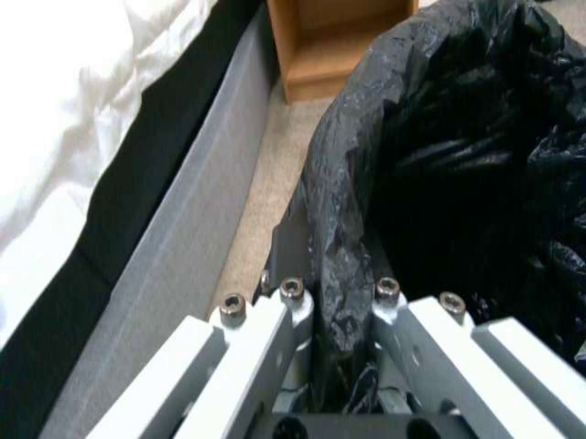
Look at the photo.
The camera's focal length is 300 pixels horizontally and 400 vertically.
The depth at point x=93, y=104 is 320 millimeters.
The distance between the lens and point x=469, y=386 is 62 millimeters.
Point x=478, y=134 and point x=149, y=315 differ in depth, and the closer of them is point x=478, y=134.
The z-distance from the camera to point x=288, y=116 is 950 millimeters.
